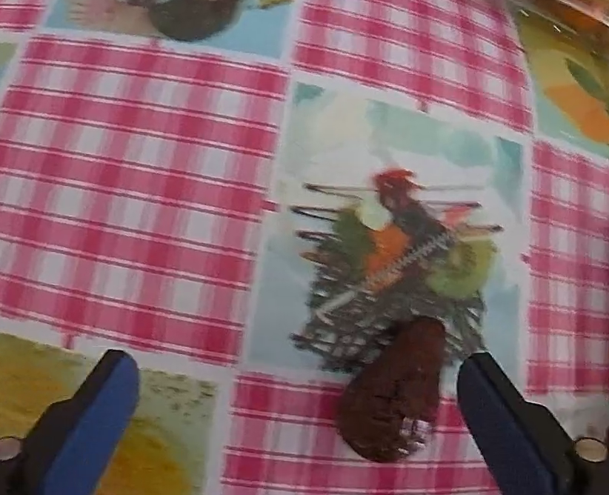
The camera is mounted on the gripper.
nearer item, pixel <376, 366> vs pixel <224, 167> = pixel <376, 366>
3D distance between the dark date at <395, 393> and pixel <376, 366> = 12 millimeters
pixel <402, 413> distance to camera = 133 millimeters
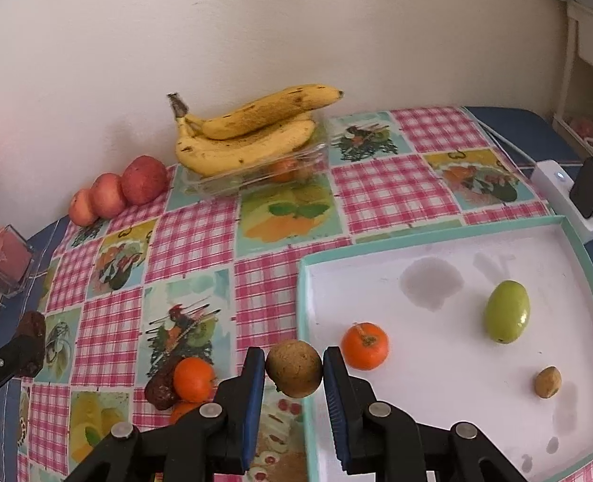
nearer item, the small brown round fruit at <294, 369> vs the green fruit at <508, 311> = the small brown round fruit
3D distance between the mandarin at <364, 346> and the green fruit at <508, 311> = 114 millimeters
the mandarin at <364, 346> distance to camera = 187 millimeters
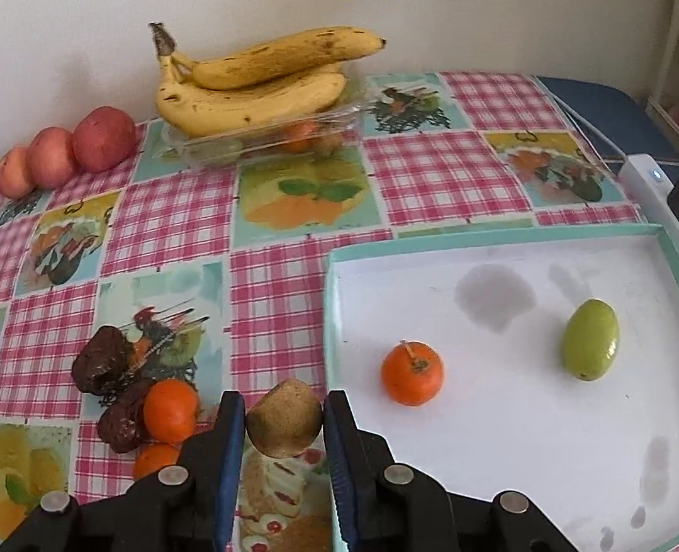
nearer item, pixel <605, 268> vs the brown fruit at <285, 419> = the brown fruit at <285, 419>
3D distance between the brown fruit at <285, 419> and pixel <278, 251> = 181 millimeters
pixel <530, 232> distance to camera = 245 millimeters
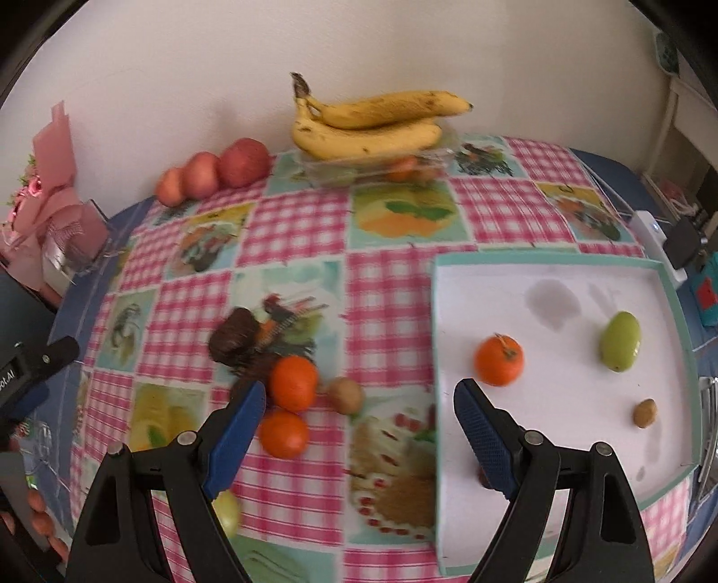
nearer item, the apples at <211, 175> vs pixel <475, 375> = pixel <475, 375>
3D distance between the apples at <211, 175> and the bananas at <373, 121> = 250 millimeters
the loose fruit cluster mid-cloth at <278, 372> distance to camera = 175 millimeters
